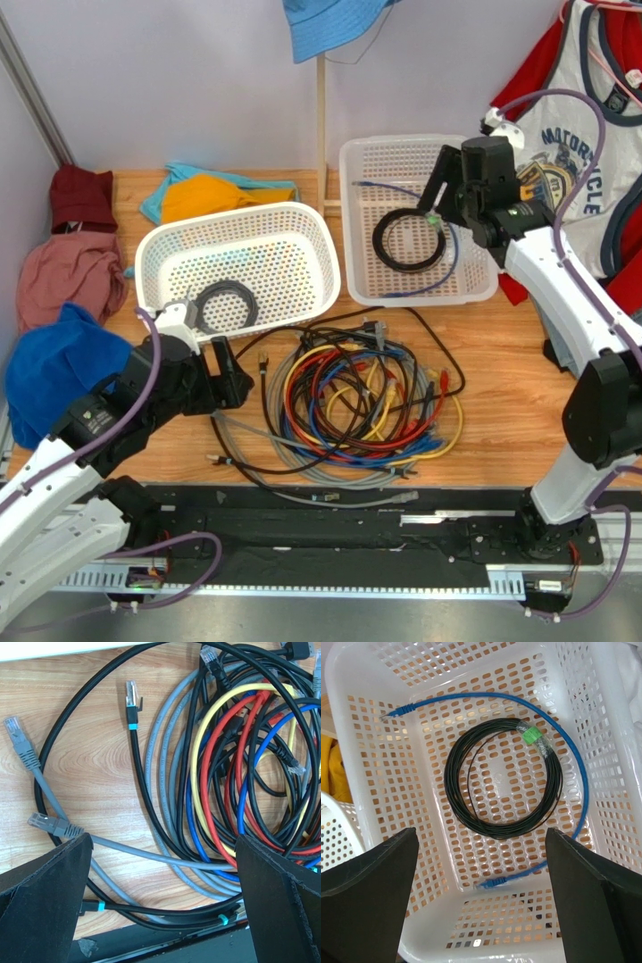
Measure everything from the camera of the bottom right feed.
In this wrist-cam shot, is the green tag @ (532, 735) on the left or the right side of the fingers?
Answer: Looks like right.
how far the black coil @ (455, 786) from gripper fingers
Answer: Estimated at 8.6 inches.
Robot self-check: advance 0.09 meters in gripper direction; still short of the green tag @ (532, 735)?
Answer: Yep
